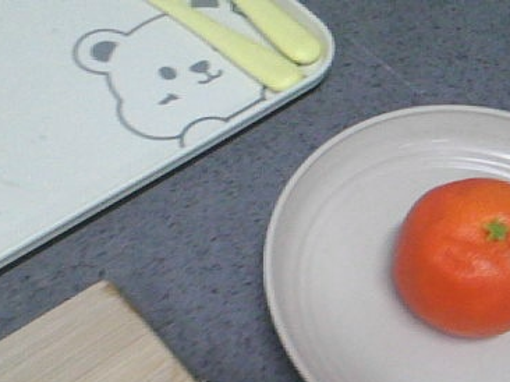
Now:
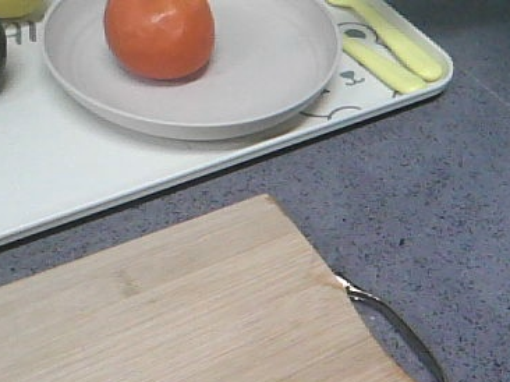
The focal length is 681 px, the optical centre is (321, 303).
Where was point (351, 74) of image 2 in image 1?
[205, 66]
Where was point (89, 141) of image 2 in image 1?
out of view
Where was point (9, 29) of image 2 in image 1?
out of view
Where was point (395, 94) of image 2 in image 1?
[264, 91]
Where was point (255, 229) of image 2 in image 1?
[93, 339]
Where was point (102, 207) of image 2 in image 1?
out of view
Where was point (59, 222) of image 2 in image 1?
out of view
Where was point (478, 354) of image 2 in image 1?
out of view
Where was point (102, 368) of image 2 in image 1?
out of view
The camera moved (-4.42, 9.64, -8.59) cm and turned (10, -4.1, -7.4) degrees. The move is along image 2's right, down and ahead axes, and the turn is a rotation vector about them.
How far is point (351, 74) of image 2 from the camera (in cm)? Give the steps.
In image 1: (205, 66)
Lens distortion: small
Corrected for the turn = (205, 66) rotated by (-10, 4.1, 7.4) degrees = (281, 185)
Disparity in y = 185 - 74 = 111 px
Pixels from centre = 185 - 303 = -118 px
Depth = (focal length * move down - pixels from centre * move ahead) / disparity = (681 * 9.64 - (-118) * (-8.59)) / 111 = (6564.84 - 1013.62) / 111 = 5551.22 / 111 = 50.0 cm
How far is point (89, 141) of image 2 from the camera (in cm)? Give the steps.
In image 1: out of view, so can't triangulate
Depth: about 42.7 cm
